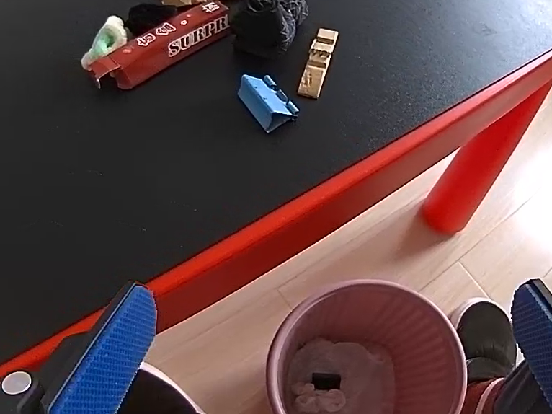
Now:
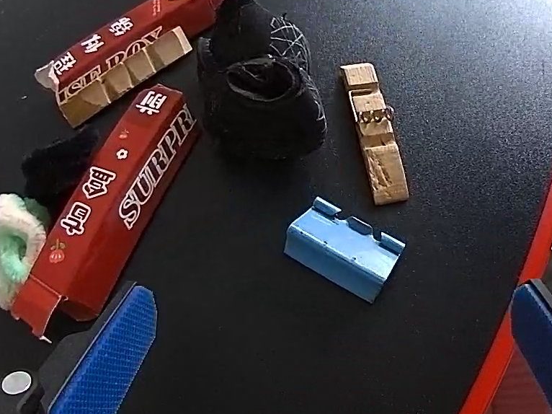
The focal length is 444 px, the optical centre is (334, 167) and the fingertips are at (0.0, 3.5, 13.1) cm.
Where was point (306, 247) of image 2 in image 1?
[246, 88]
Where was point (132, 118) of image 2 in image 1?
[197, 10]
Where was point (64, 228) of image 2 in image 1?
[137, 41]
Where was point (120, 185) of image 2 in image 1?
[175, 34]
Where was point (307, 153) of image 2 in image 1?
[274, 56]
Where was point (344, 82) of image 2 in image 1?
[316, 34]
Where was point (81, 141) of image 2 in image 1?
[166, 9]
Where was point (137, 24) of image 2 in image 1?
out of view
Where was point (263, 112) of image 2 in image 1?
[255, 19]
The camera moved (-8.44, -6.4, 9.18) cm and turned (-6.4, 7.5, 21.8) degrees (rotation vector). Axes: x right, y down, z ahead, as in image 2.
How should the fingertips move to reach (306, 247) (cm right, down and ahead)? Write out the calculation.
Same point in image 1: (246, 88)
Lens distortion: small
Corrected for the turn = (246, 88) rotated by (6.4, -7.5, -21.8) degrees = (148, 85)
Parallax in y = 85 - 247 = -162 px
Pixels from centre = 85 - 167 = -82 px
Depth = (focal length * move down - pixels from centre * move ahead) / parallax = (444 * (-6.4) - (-82) * 9.18) / (-162) = (-2841.6 - (-752.76)) / (-162) = -2088.84 / (-162) = 12.9 cm
Right of the camera = (x - centre x) * depth / focal length = (306 - 334) * 12.9 / 444 = -0.8 cm
Down from the camera = (y - centre y) * depth / focal length = (247 - 167) * 12.9 / 444 = 2.3 cm
From the fingertips = (right, down, depth) - fingertips = (-0.8, 2.3, 12.9) - (0.0, 3.5, 13.1) = (-0.8, -1.2, -0.2) cm
If I closed now, would that point be between the fingertips? maybe
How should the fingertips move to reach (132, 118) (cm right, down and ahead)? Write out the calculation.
Same point in image 1: (197, 10)
Lens distortion: too large to triangulate
Estimated depth: about 14.1 cm
Right of the camera: about -6.9 cm
Down from the camera: about -1.7 cm
From the fingertips = (right, down, depth) - fingertips = (-6.9, -1.7, 14.1) - (0.0, 3.5, 13.1) = (-6.9, -5.2, 1.0) cm
If I closed now, would that point be between the fingertips? no
